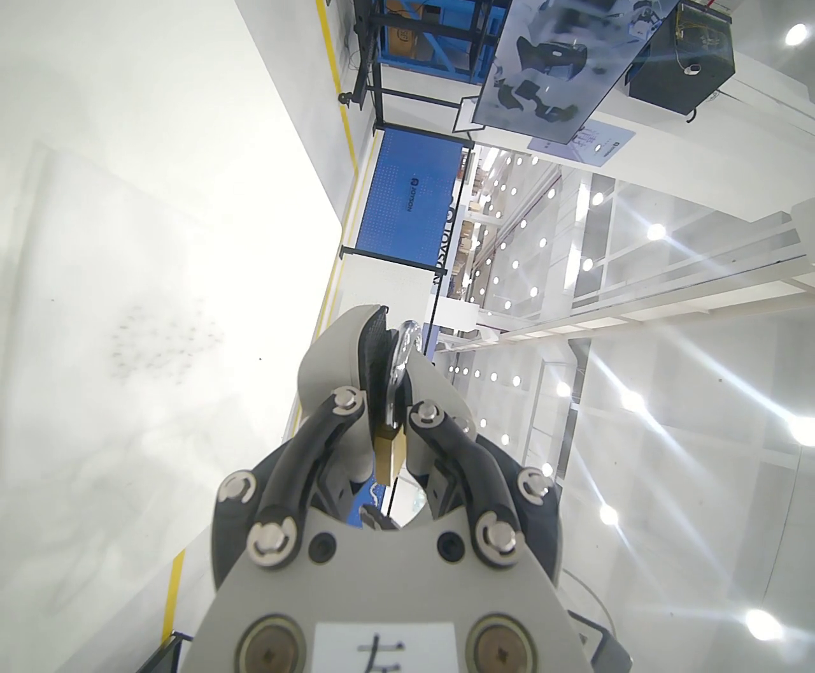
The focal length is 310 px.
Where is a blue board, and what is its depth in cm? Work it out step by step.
Location: (417, 169)
Edges: (395, 256), (423, 135)
Apparent size = √((423 − 395)² + (256 − 135)²) = 124 px
Real size ≈ 145.2 cm
Distance = focal length × real size ÷ apparent size = 310 × 145.2 ÷ 124 = 363.0 cm
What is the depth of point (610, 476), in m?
6.363
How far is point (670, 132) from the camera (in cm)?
240.7
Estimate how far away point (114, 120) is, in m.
0.172
